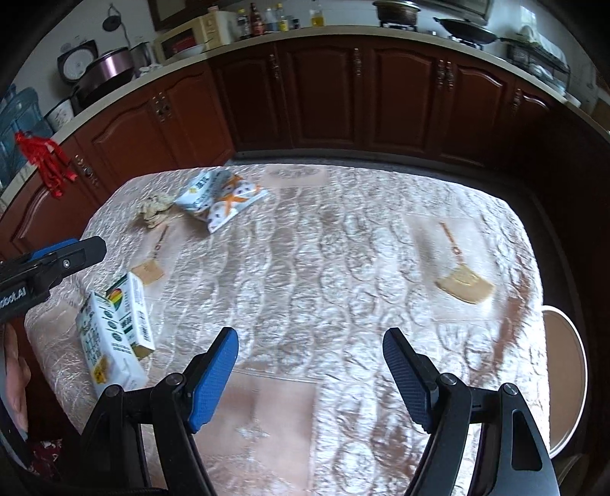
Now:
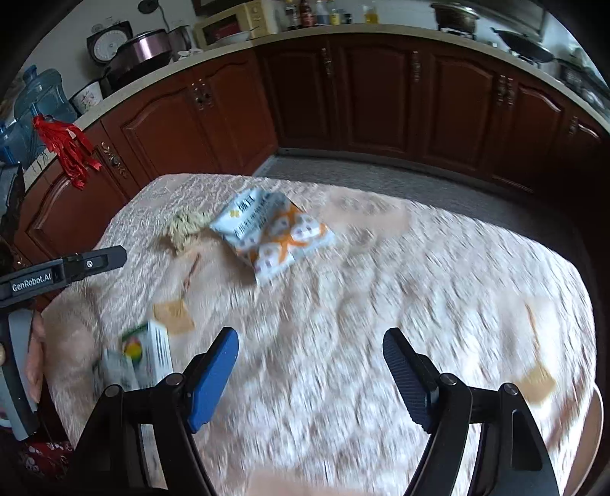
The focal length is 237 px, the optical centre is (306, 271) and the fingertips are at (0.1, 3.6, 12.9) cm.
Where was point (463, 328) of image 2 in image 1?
[377, 242]
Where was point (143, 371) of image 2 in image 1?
[123, 308]
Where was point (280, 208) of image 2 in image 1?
[226, 180]
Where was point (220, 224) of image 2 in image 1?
[182, 198]
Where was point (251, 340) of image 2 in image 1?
[206, 272]
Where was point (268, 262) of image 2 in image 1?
[217, 214]
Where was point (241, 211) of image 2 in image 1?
[198, 188]
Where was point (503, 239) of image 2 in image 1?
[416, 180]
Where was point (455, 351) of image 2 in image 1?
[372, 260]
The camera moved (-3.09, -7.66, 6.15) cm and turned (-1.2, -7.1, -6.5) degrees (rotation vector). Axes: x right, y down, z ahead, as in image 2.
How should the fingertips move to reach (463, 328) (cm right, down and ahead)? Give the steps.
In image 1: (377, 242)
Lens distortion: too large to triangulate
Depth ≈ 17.2 cm
Right of the camera ≈ 13.9 cm
Down from the camera ≈ 5.1 cm
Offset = (right, down, depth) - fingertips = (13.9, 5.1, 17.2) - (0.1, 3.6, 12.9) = (13.8, 1.5, 4.3) cm
Between the fingers? no
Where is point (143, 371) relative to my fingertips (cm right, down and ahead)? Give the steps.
In image 1: (123, 308)
Lens distortion: too large to triangulate
Depth ≈ 16.7 cm
Right of the camera ≈ -15.2 cm
Down from the camera ≈ 9.4 cm
Offset = (right, down, depth) - fingertips = (-15.2, 9.4, 16.7) - (0.1, 3.6, 12.9) = (-15.3, 5.8, 3.8) cm
Between the fingers? no
